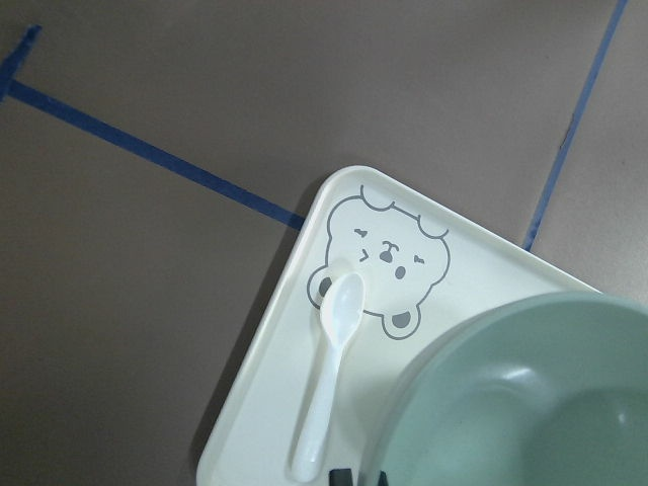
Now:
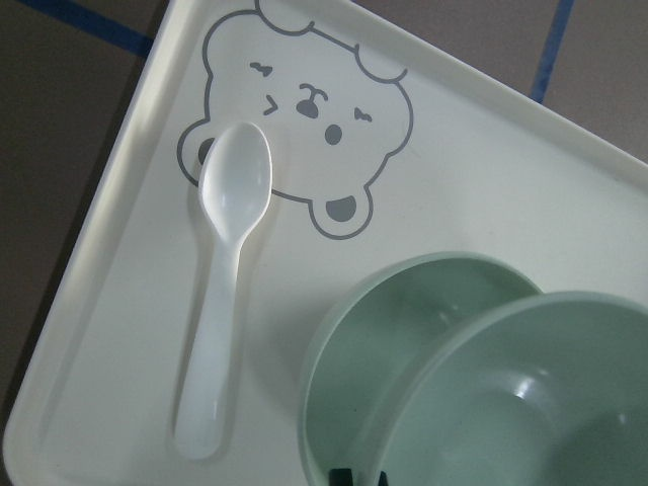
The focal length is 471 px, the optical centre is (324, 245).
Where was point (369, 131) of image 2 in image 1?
[422, 269]
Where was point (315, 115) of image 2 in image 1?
[390, 261]
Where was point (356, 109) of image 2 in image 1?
[415, 256]
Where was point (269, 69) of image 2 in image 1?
[365, 232]
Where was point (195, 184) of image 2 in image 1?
[317, 308]
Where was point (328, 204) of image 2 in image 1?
[393, 317]
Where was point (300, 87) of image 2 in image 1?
[382, 243]
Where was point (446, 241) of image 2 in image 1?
hidden
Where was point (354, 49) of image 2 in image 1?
[417, 217]
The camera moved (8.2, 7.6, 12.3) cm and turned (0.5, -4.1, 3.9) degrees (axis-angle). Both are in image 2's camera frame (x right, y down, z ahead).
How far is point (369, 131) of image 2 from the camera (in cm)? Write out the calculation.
In image 1: (422, 269)
Lens distortion: small
With the camera's turn undone = (422, 269) rotated by (-0.5, 4.1, -3.9) degrees = (459, 266)
Shift in y = 266 - 131 = 135 px
Pixels from centre = 266 - 245 = 21 px
Depth = (focal length × move down - pixels from centre × move ahead) / shift = (471 × 7.6 - 21 × 12.3) / 135 = (3579.6 - 258.3) / 135 = 3321.3 / 135 = 24.6 cm
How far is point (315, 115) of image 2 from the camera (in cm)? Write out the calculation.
In image 1: (390, 261)
Lens distortion: small
With the camera's turn undone = (390, 261) rotated by (-0.5, 4.1, -3.9) degrees = (426, 260)
Shift in y = 260 - 115 = 145 px
Pixels from centre = 260 - 245 = 15 px
Depth = (focal length × move down - pixels from centre × move ahead) / shift = (471 × 7.6 - 15 × 12.3) / 145 = (3579.6 - 184.5) / 145 = 3395.1 / 145 = 23.4 cm
